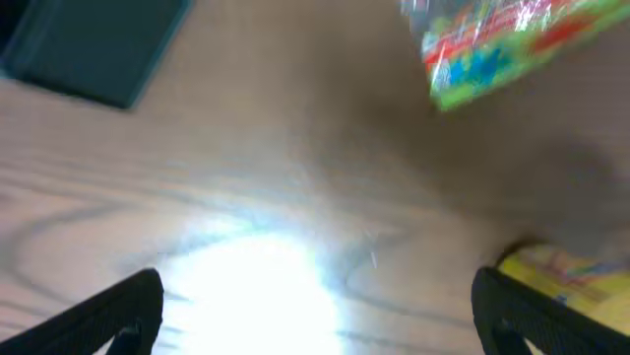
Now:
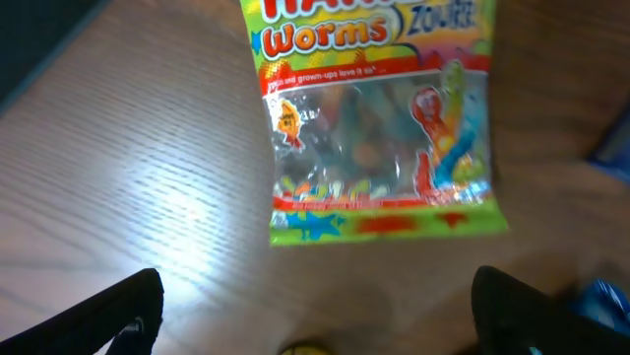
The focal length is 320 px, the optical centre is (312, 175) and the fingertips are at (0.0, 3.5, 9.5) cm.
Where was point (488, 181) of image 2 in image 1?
out of view
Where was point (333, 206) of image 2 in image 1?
[496, 31]
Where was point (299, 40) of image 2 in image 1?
out of view
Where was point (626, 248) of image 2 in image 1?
out of view
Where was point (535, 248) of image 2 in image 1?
out of view
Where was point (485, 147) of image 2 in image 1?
out of view
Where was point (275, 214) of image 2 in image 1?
[435, 74]
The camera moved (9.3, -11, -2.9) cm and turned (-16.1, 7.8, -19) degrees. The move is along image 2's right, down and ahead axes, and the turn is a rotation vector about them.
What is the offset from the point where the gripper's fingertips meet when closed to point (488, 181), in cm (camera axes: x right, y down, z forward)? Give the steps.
Same point in image 1: out of view, so can't triangulate
Depth ≈ 18.9 cm
Right of the camera = (x - centre x) * depth / focal length = (488 - 312) * 18.9 / 320 = 10.4 cm
Down from the camera = (y - centre y) * depth / focal length = (181 - 175) * 18.9 / 320 = 0.4 cm
From the fingertips = (right, down, depth) - fingertips = (10.4, 0.4, 18.9) - (0.0, 3.5, 9.5) = (10.4, -3.1, 9.4) cm
Is that point where the fingertips would close? no
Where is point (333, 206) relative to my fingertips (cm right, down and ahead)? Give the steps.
Same point in image 1: (496, 31)
Lens distortion: small
Corrected for the turn = (496, 31) rotated by (16.1, -7.8, 19) degrees = (518, -5)
Shift in y = -5 - 206 = -211 px
Pixels from centre = -5 - 175 = -180 px
Depth = (focal length * move down - pixels from centre * move ahead) / shift = (320 * (-11) - (-180) * (-2.9)) / (-211) = (-3520 - 522) / (-211) = -4042 / (-211) = 19.2 cm
Right of the camera = (x - centre x) * depth / focal length = (333 - 312) * 19.2 / 320 = 1.3 cm
Down from the camera = (y - centre y) * depth / focal length = (206 - 175) * 19.2 / 320 = 1.9 cm
From the fingertips = (right, down, depth) - fingertips = (1.3, 1.9, 19.2) - (0.0, 3.5, 9.5) = (1.3, -1.6, 9.7) cm
Is that point where the fingertips would close? no
